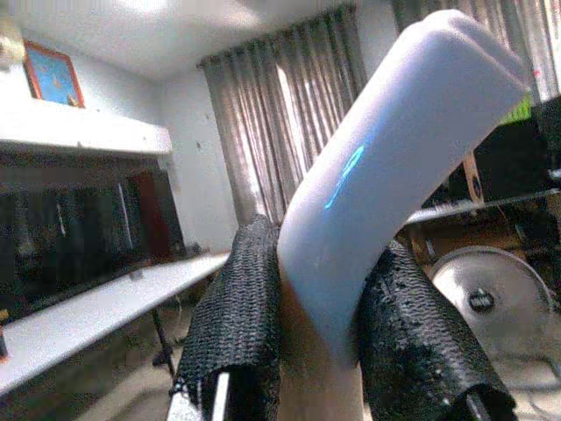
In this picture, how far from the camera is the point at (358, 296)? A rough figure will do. 7 cm
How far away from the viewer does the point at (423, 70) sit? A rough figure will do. 6 cm
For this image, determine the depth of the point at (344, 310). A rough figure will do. 7 cm
